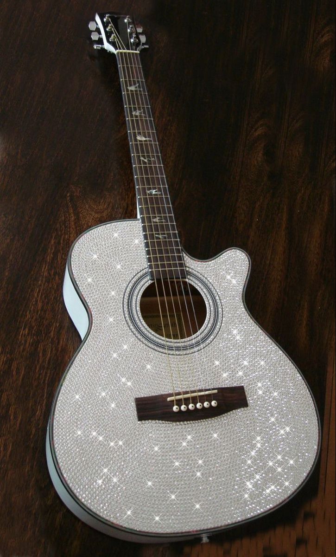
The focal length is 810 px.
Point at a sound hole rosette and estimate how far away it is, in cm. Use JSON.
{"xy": [170, 343], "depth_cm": 130.5}
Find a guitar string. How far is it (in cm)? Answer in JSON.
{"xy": [150, 249], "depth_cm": 137.9}
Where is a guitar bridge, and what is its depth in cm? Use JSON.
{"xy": [191, 404], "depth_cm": 125.5}
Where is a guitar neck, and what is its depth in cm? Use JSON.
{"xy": [149, 174], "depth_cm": 145.6}
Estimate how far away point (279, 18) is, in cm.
183.2
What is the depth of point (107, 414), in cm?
122.6
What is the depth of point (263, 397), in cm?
129.4
